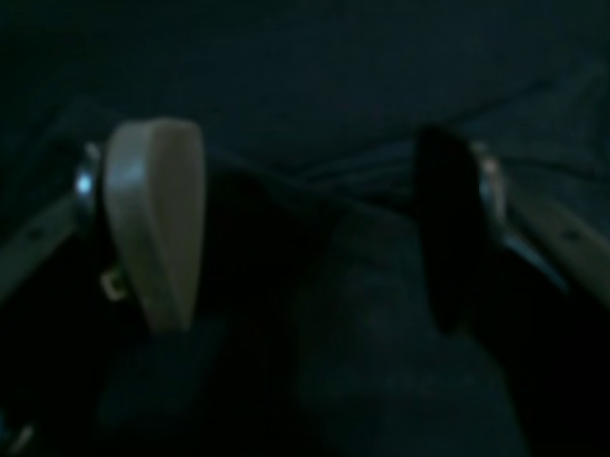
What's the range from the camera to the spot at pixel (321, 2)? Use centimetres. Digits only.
15.4
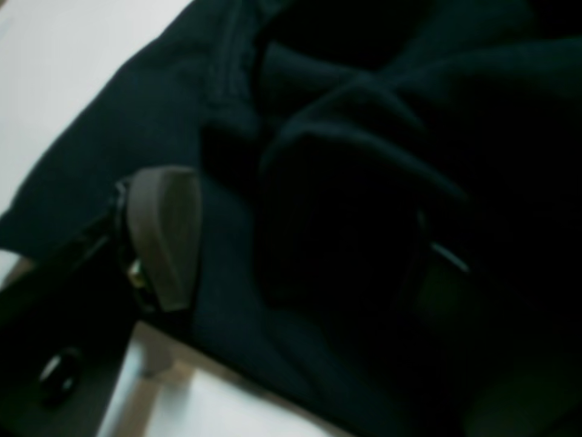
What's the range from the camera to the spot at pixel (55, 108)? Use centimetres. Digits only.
18.0
